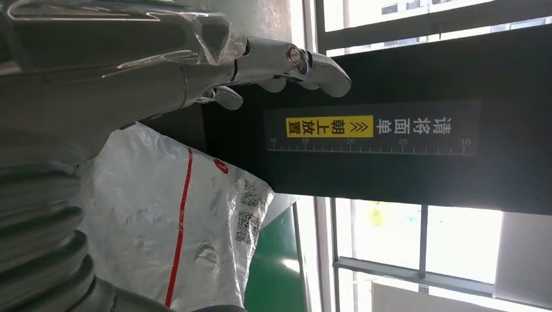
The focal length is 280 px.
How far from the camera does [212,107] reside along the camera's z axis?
358mm

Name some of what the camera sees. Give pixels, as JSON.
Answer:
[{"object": "package", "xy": [176, 234]}]
